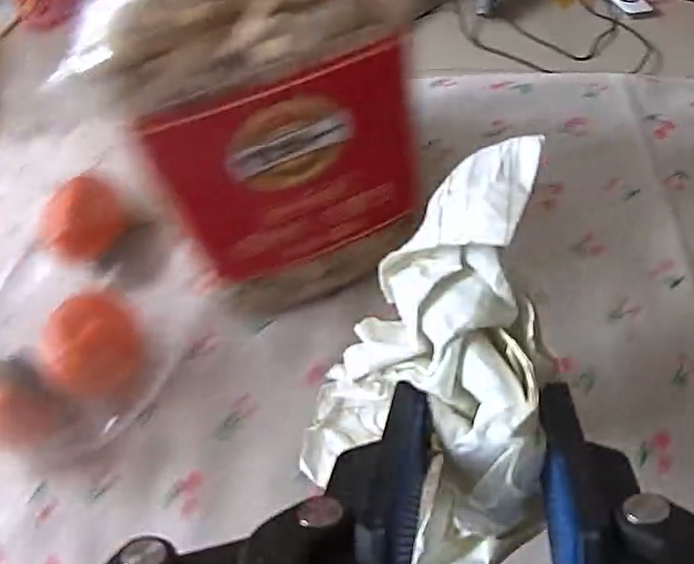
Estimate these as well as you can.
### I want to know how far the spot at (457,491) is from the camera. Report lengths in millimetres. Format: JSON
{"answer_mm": 103}

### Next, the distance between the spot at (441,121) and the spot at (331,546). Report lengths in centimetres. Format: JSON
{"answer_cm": 22.2}

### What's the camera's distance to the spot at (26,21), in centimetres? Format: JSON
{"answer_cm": 107.7}

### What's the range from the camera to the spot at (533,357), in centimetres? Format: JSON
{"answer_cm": 10.8}

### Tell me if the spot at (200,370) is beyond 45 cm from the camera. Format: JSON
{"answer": false}

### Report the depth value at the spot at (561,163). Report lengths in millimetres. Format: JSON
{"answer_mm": 238}

